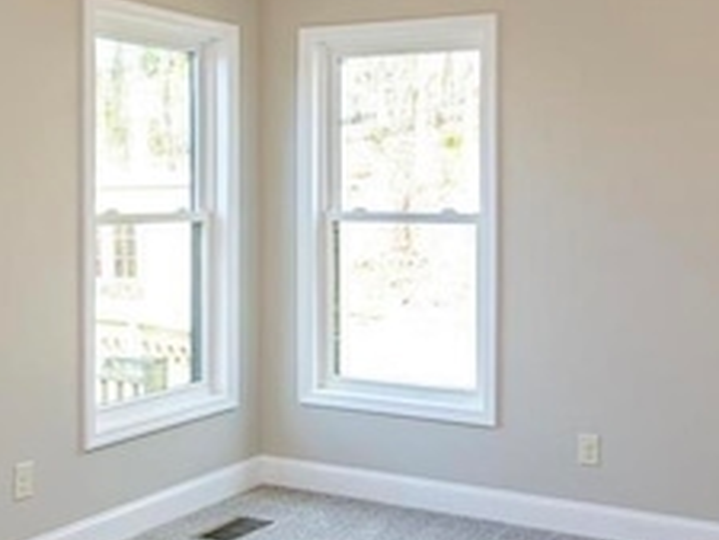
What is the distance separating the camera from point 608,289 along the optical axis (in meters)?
4.72

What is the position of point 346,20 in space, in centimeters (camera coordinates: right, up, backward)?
(-6, 104, -526)

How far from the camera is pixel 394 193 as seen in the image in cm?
528

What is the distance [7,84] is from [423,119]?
1.87 metres

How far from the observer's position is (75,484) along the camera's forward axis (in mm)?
4348

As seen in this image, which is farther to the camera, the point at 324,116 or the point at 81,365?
the point at 324,116

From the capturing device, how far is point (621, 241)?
469cm

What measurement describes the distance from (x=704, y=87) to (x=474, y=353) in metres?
1.38

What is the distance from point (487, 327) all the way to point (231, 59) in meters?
1.59

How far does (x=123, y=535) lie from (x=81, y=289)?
99 cm

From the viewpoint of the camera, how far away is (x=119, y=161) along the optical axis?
15.5 ft

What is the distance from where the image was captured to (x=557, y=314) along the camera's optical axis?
483 cm

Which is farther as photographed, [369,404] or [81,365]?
[369,404]

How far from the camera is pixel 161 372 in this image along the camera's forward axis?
5059 millimetres

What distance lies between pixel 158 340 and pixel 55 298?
0.85m

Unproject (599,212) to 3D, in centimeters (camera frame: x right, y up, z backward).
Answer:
(92, 21, -474)

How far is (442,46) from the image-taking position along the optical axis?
512cm

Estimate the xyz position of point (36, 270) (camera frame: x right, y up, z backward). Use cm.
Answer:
(-113, 0, -417)

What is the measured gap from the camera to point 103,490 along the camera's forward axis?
14.8 ft

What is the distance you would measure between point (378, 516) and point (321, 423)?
589 millimetres
